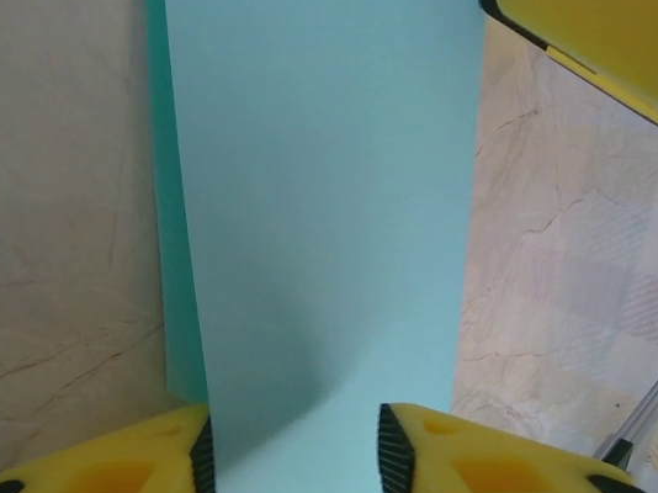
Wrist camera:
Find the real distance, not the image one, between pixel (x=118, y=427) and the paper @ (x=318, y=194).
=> 5.8 centimeters
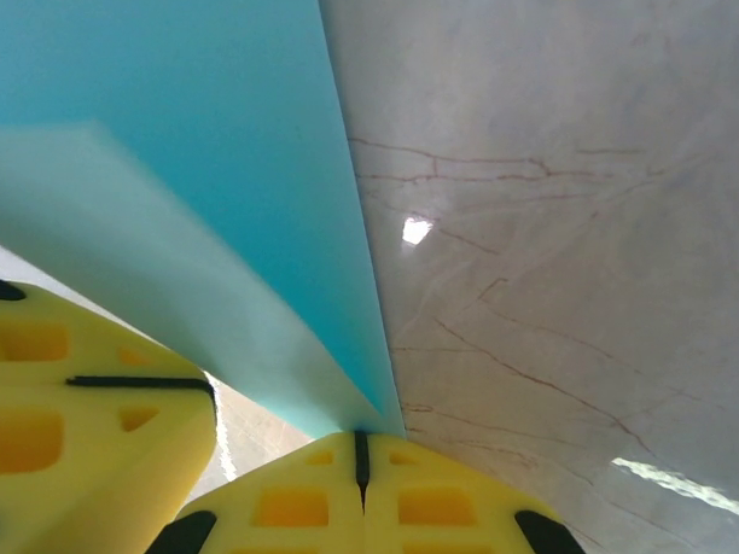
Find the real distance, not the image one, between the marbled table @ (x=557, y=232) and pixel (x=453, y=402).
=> 3.4 centimeters
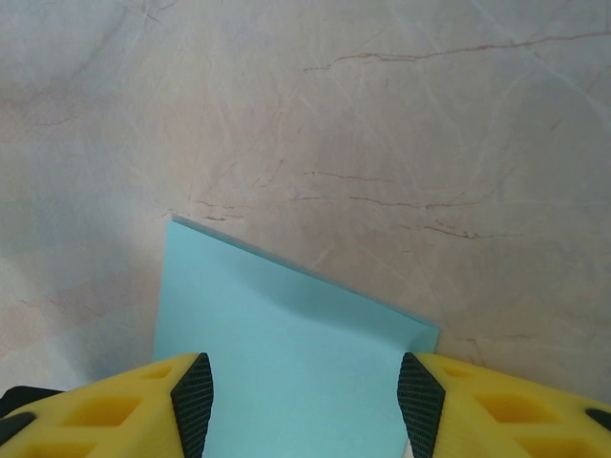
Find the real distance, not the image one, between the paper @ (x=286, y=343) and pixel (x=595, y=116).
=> 9.2 centimeters
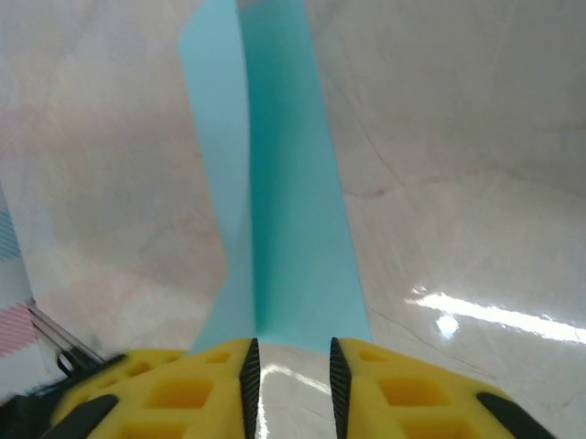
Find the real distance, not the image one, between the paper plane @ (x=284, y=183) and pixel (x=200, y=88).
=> 8.3 centimeters
